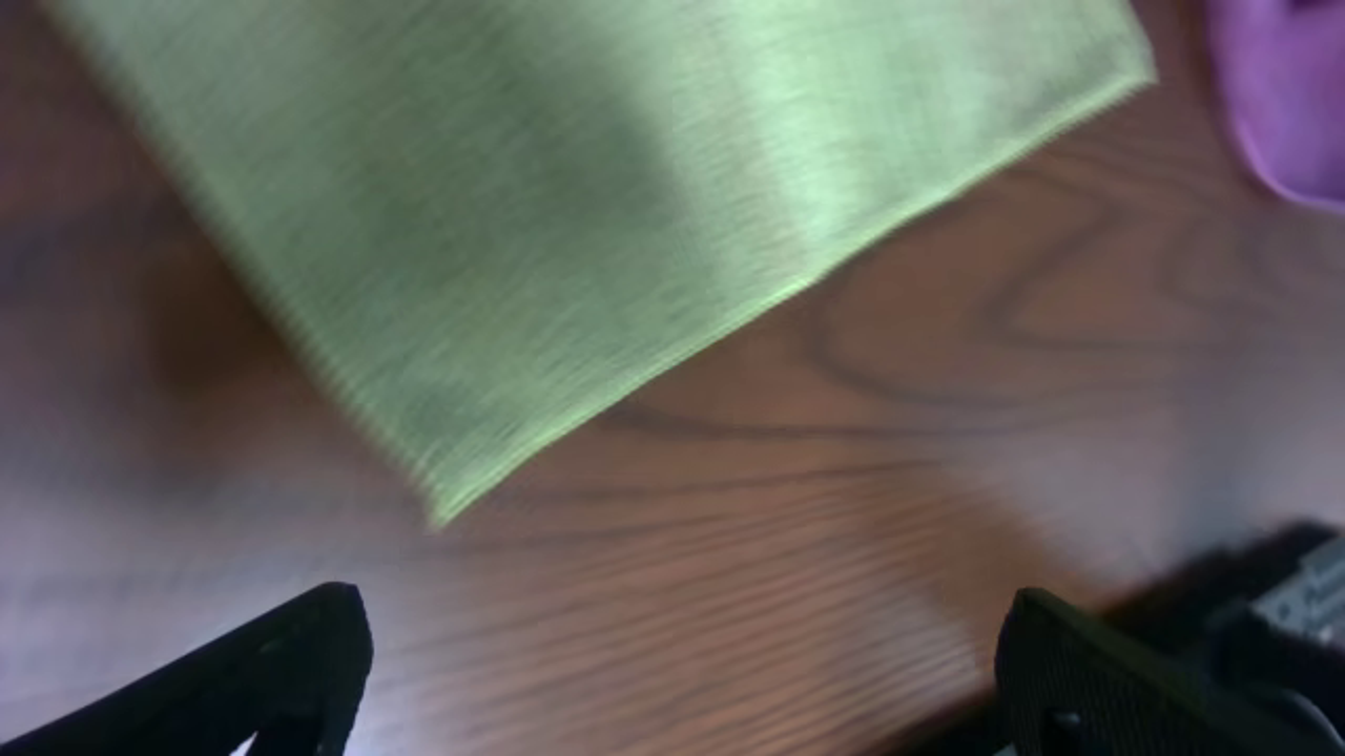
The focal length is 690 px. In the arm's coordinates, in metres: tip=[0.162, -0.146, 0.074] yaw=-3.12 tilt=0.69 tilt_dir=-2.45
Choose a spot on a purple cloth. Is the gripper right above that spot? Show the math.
Purple cloth: at (1276, 38)
Where the gripper would land: (486, 501)
Offset right in the image ~ 0.383 m
Offset up in the image ~ 0.194 m
Image right, in the arm's axes = (cos(yaw), sin(yaw)) = (cos(-3.12), sin(-3.12)) = (-1.000, -0.022)
Image up, in the arm's axes = (-sin(yaw), cos(yaw)) = (0.022, -1.000)
Move = offset right * image right + offset up * image up = 0.383 * (-1.000, -0.022) + 0.194 * (0.022, -1.000) = (-0.379, -0.202) m
Goal = tip + move = (0.162, -0.146) + (-0.379, -0.202) = (-0.217, -0.348) m
Distance to move = sqrt((-0.379)**2 + (-0.202)**2) = 0.429 m
Lined up (within 0.02 m)? 0.429 >= 0.02, so no
